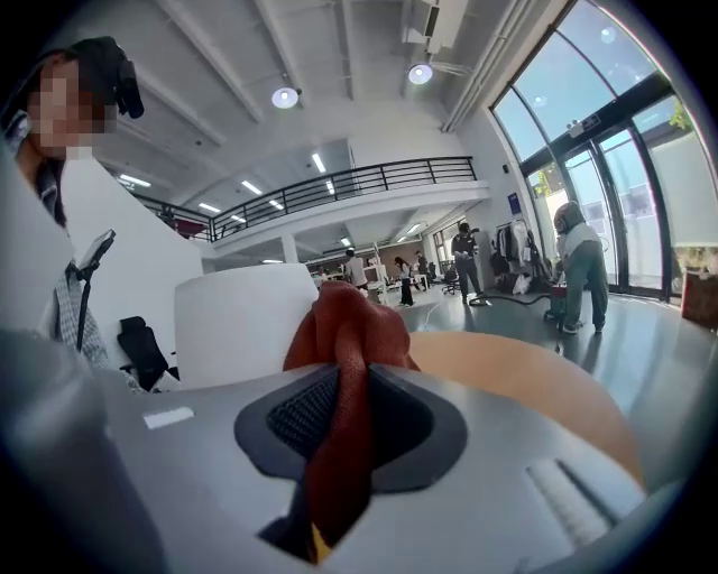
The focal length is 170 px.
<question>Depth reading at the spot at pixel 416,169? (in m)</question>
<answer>From the look of it, the spot at pixel 416,169 is 3.50 m from the camera.</answer>
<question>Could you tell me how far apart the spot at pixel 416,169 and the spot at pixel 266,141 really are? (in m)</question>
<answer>Taking depth into account, the spot at pixel 416,169 and the spot at pixel 266,141 are 3.57 m apart.</answer>
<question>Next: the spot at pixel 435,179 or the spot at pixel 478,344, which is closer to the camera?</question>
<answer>Between the spot at pixel 435,179 and the spot at pixel 478,344, the lens is nearest to the spot at pixel 478,344.</answer>
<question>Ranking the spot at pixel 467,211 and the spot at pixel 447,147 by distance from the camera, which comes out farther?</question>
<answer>Ranking the spot at pixel 467,211 and the spot at pixel 447,147 by depth, the farther comes out as the spot at pixel 467,211.</answer>
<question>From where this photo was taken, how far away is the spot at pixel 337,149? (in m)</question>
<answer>The camera is separated from the spot at pixel 337,149 by 3.59 m.</answer>
